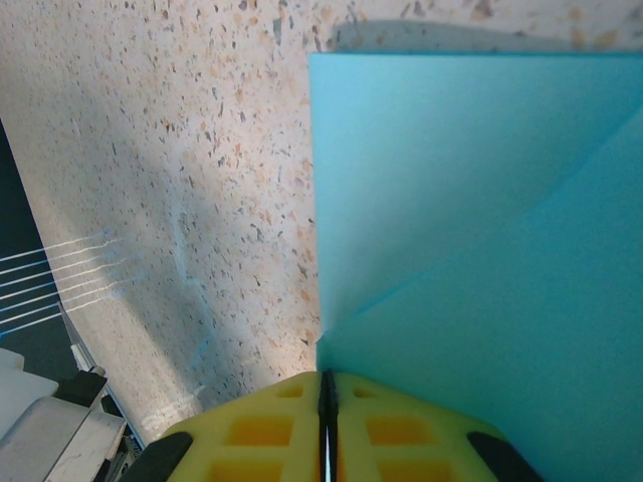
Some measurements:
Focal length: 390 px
[request] depth from camera for pixel (347,192)
[reply] Roughly 7.1cm.
[request] please estimate depth for pixel (389,206)
[reply] Somewhere near 6.5cm.
[request] Estimate how far pixel (347,192) lies from pixel (389,206) in the physical scene.
[reply] Straight line: 1.0cm.
[request] Find the distance between pixel (2,201) and pixel (306,225).
[reply] Roughly 56.7cm.
[request] Along the viewing direction, how far away is pixel (56,41)?
[reply] 18.6cm or so.
[request] Which is more close to camera, pixel (495,406) or pixel (2,201)?
[reply] I'd say pixel (495,406).
[request] Relative to the camera, is pixel (306,225) nearer than pixel (409,456)? Reply YES or NO.
[reply] NO
